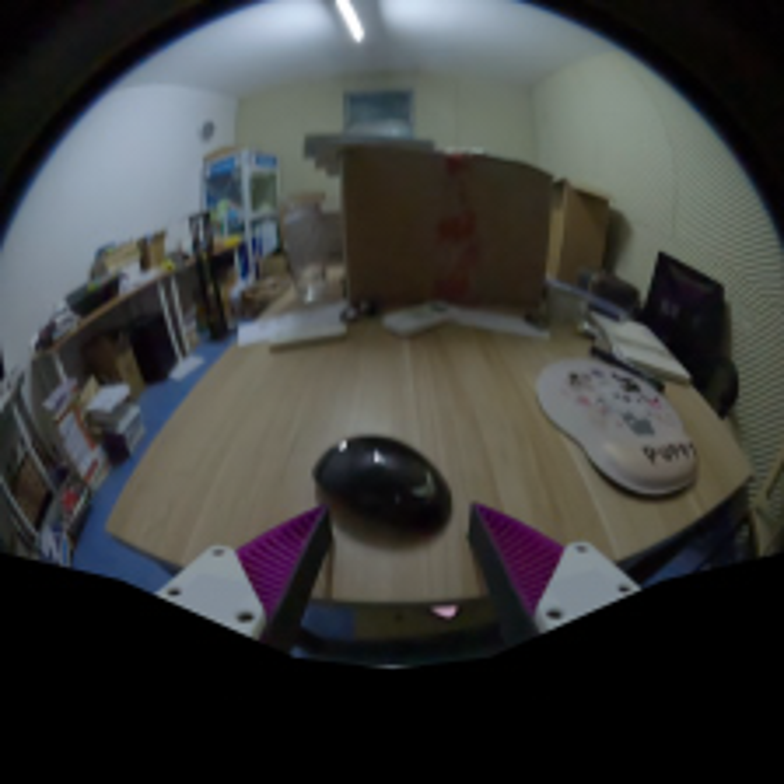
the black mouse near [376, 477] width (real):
6 centimetres
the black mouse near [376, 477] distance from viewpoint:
20 centimetres
